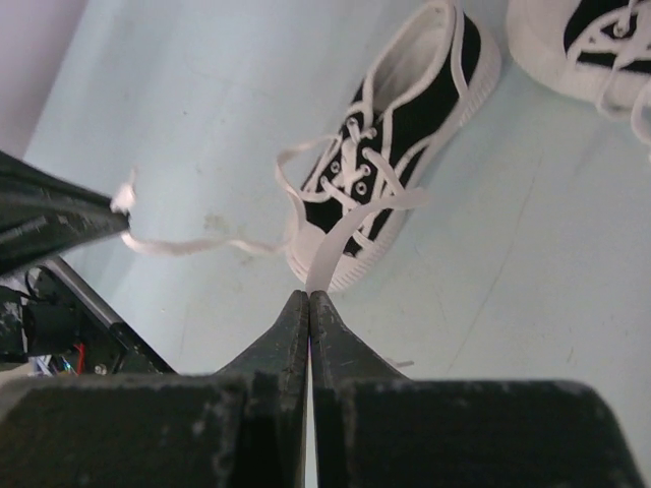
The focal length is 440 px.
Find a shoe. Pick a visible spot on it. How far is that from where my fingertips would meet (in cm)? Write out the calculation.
Where the fingertips would meet: at (308, 297), depth ~ 14.9 cm
Shoe: at (431, 78), depth ~ 30.5 cm
Ahead = object depth - fingertip depth = 30.5 - 14.9 = 15.6 cm
Right of the fingertips ~ 8.5 cm
Down from the fingertips ~ -13.4 cm
Distance = sqrt(ahead**2 + right**2 + down**2) = sqrt(15.6**2 + 8.5**2 + (-13.4)**2) = 22.3 cm
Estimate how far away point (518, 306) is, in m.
0.33
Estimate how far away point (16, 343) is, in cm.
46.1
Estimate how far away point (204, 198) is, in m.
0.49
